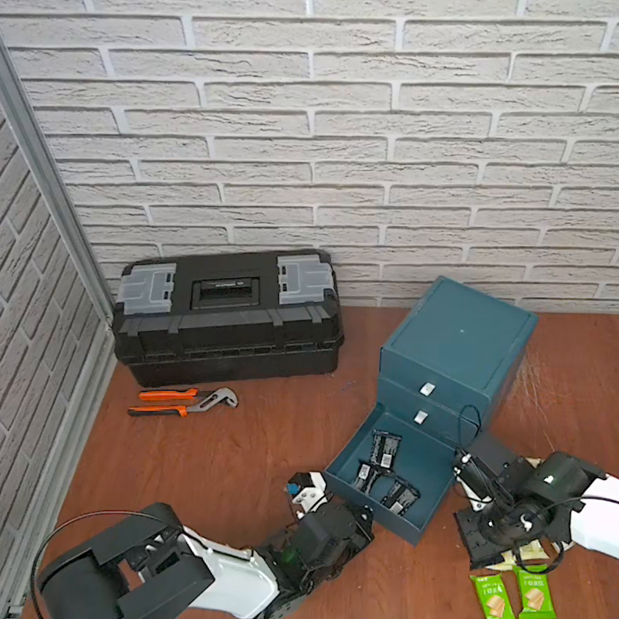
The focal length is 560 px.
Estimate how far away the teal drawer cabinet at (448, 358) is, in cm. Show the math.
True span ~ 24.5 cm
Opposite edges: (417, 423), (479, 293)
Span in the image = sqrt((479 - 417)**2 + (423 - 293)**2) = 144 px
Depth = focal length * true span / span in the image = 560 * 24.5 / 144 = 95.3 cm
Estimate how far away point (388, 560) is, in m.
0.891
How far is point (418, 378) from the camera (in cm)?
87.3
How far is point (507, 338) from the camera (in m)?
0.895
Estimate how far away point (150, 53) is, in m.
0.858
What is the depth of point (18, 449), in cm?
94.1
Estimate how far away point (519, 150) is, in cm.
98.4
